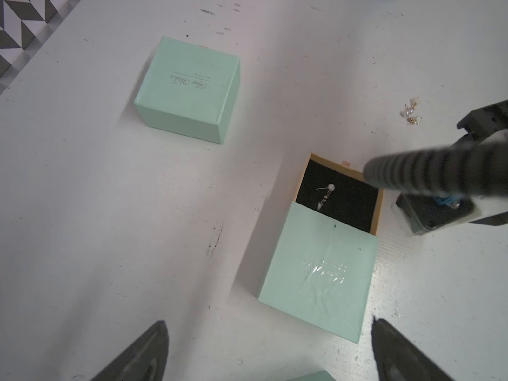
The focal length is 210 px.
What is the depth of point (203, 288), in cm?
20.8
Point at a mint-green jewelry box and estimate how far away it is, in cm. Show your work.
Pixel: (188, 91)
Edge pixels: (176, 132), (199, 46)
Size in the image = √((199 − 176)² + (132 − 46)²) = 89 px
Physical size ≈ 9.7 cm
Depth = focal length × physical size ÷ size in the image = 210 × 9.7 ÷ 89 = 22.9 cm
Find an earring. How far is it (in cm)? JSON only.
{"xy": [330, 187], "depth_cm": 23.2}
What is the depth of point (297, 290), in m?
0.18
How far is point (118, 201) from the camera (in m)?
0.23
